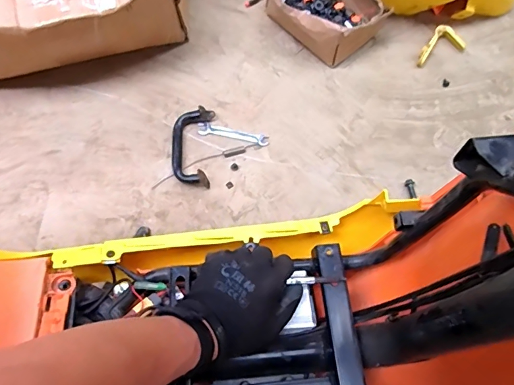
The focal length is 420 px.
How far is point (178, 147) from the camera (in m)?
0.741
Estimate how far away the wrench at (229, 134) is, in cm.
78.0
